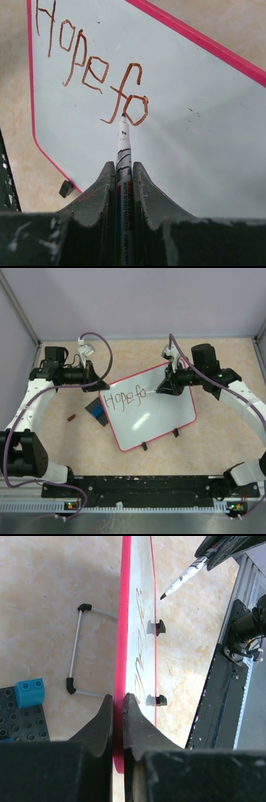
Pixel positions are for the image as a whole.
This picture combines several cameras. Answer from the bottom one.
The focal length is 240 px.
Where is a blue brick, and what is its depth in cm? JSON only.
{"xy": [29, 693], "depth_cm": 29.9}
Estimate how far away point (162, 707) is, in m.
0.45
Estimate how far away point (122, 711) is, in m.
0.12
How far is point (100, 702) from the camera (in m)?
0.39
